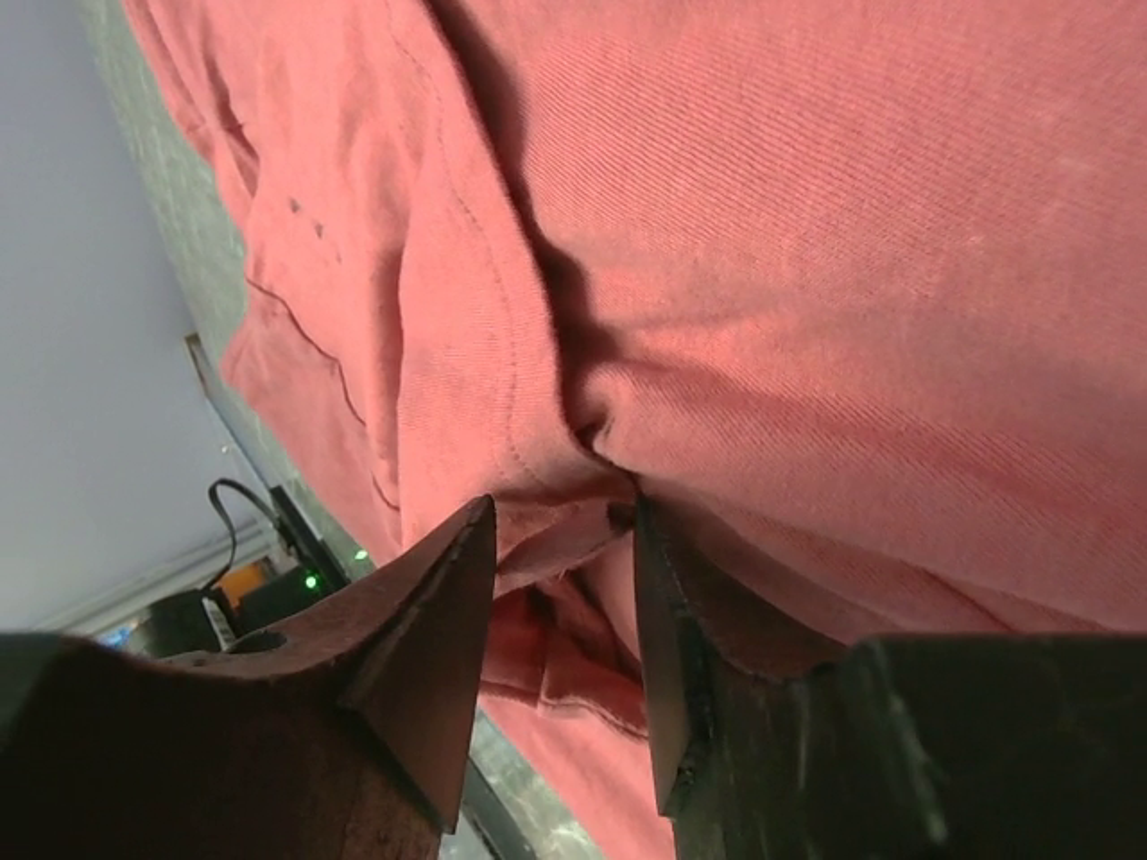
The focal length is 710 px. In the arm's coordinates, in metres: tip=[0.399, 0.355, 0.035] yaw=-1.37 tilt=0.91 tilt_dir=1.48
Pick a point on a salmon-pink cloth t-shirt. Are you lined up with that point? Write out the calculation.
Salmon-pink cloth t-shirt: pixel (785, 267)
Spot straight below the gripper: (562, 513)
Gap right in the image ≈ 0.043 m
Gap up in the image ≈ 0.069 m
Image right, in the arm's axes = (cos(yaw), sin(yaw)) = (cos(-1.37), sin(-1.37)) = (0.199, -0.980)
Image up, in the arm's axes = (-sin(yaw), cos(yaw)) = (0.980, 0.199)
Move = gap right × image right + gap up × image up = 0.043 × (0.199, -0.980) + 0.069 × (0.980, 0.199) = (0.076, -0.028) m
Target = tip + move = (0.399, 0.355) + (0.076, -0.028) = (0.475, 0.327) m
Length of the move = √(0.076² + (-0.028)²) = 0.081 m
Lined up (within 0.02 m)? 0.081 ≥ 0.02, so no
